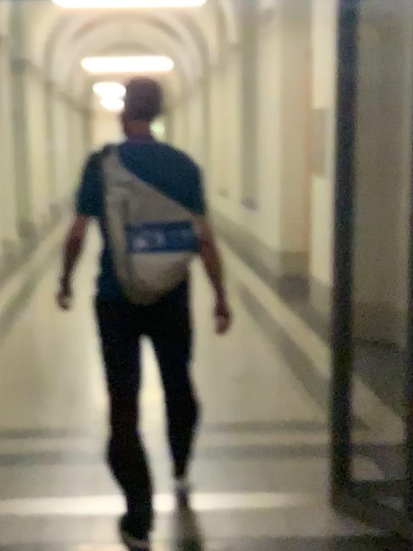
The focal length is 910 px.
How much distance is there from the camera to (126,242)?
3432 millimetres

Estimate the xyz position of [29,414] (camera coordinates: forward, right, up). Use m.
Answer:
(4.94, -0.97, -0.76)

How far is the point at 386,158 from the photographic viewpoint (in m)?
3.75

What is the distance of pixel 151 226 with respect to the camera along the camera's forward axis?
3433mm

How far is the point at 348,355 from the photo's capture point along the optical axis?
12.6 feet

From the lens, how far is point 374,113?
12.1ft

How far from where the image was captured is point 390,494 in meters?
3.72

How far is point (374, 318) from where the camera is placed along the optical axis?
380cm

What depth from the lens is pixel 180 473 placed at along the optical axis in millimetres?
3586

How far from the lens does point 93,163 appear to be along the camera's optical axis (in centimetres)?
353
